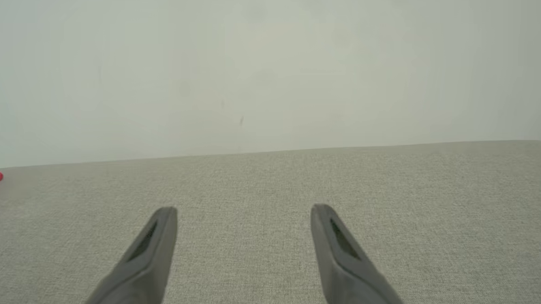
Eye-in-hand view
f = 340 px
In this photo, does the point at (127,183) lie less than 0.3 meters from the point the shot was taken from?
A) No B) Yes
A
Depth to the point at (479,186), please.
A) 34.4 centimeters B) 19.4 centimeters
A
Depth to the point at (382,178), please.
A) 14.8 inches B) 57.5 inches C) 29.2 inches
A
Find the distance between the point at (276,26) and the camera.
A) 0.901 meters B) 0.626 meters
B
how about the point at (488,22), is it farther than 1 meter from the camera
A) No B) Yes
A
